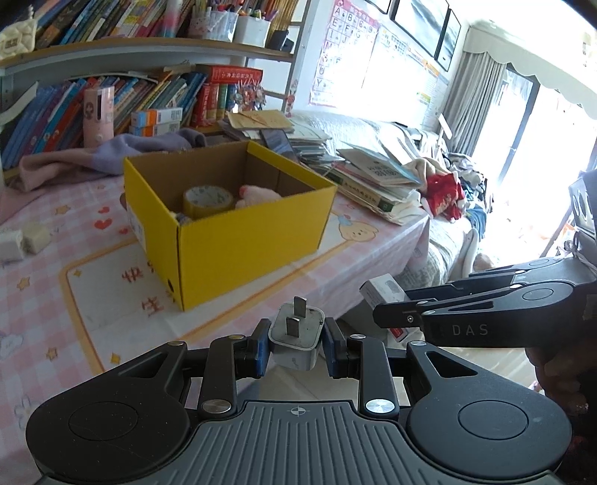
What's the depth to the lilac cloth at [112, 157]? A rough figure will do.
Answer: 49cm
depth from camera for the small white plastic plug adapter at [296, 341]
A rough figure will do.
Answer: 13cm
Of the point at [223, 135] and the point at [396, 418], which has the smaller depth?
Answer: The point at [396, 418]
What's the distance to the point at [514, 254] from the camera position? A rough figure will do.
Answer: 244cm
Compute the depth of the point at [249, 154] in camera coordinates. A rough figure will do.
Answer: 50cm
